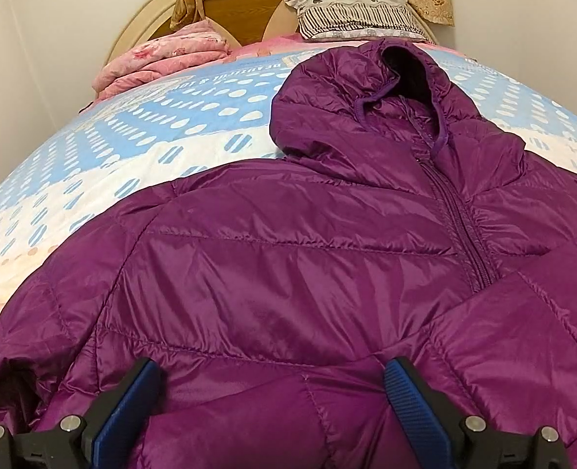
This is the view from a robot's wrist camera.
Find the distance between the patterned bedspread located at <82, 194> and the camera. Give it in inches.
Close to 11in.
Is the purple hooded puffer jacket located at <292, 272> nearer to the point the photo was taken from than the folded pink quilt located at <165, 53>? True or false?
true
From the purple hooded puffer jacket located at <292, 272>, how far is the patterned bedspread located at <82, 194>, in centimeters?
approx 29cm
